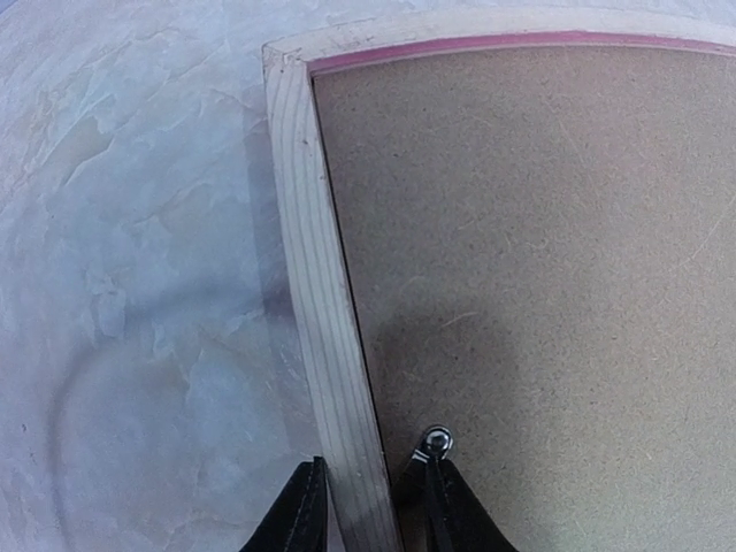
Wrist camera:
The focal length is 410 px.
Question: What left-right and up-down translation of the end effector aligns it with the small metal clip seen at (435, 442), leaving depth alone, in cm?
Answer: right by 1.7 cm; up by 0.2 cm

Question: Tell me the distance between the camera and the small metal clip seen at (435, 442). I need it in cm.
Answer: about 10.3 cm

